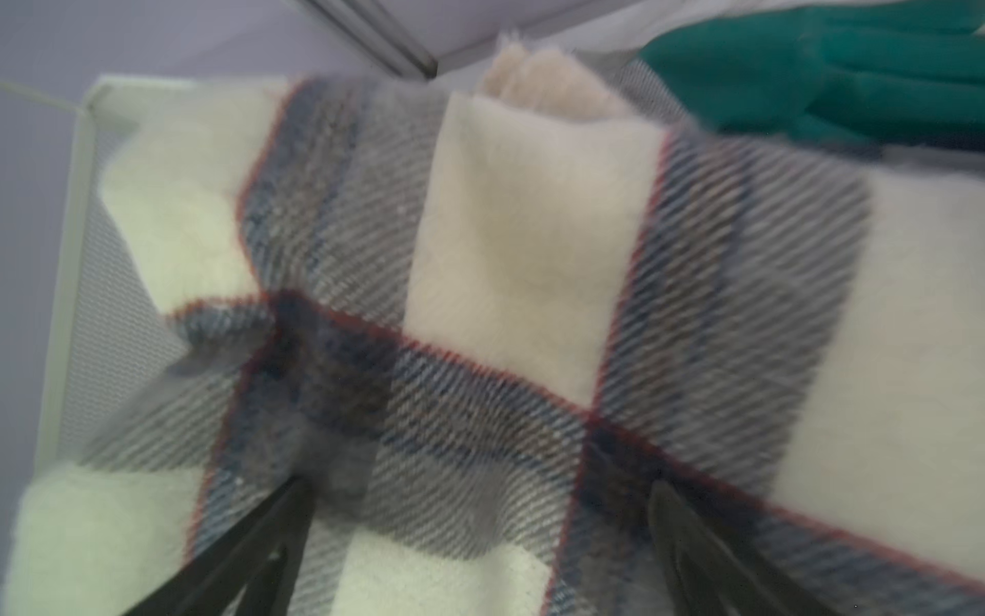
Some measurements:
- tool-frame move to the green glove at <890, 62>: right: 19.9 centimeters / up: 11.1 centimeters / forward: 13.8 centimeters
